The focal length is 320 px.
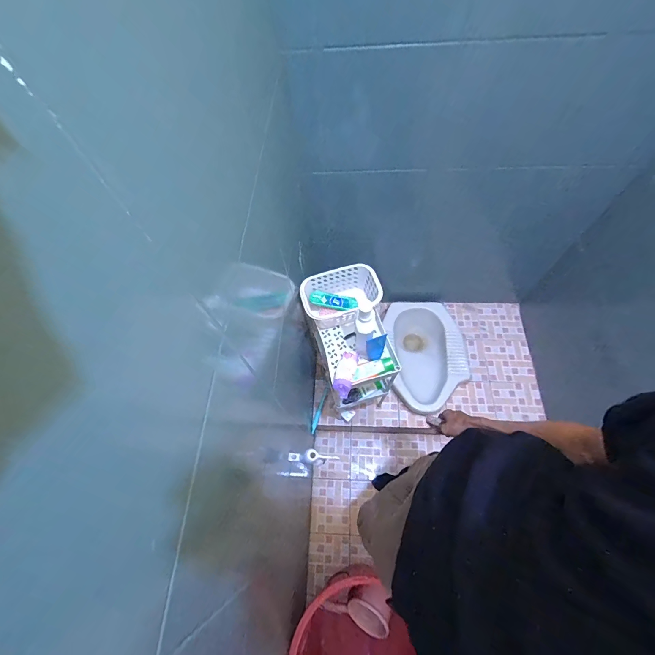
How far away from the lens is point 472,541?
43.4cm

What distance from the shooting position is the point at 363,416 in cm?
138.9

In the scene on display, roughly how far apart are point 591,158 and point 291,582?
1735mm

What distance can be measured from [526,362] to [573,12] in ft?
4.01

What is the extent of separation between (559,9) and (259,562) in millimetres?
1721

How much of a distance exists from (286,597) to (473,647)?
108.6cm

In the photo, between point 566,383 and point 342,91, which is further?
point 566,383

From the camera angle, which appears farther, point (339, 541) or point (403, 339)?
point (403, 339)

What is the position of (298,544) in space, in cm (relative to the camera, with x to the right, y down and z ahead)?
(-11.6, 88.8, 130.3)

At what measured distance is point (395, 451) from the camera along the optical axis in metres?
1.46

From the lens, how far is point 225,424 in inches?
53.92

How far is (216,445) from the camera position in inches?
52.27

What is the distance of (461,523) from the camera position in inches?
18.40

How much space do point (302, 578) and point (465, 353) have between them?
1.16m

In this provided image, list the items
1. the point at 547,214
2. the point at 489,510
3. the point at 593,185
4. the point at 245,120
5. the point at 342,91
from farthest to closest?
the point at 547,214 > the point at 593,185 > the point at 245,120 > the point at 342,91 > the point at 489,510

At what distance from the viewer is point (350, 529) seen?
1339 millimetres

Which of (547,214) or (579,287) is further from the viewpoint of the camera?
(579,287)

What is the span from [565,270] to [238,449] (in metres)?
1.62

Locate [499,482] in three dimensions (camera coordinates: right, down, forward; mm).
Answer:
(249, 224, 461)

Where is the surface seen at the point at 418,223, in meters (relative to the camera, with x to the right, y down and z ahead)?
(0.366, -0.421, 1.290)

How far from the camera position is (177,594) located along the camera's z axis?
0.97 metres

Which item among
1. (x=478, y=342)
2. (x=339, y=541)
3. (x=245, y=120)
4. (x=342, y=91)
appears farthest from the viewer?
(x=478, y=342)

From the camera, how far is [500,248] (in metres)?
1.38
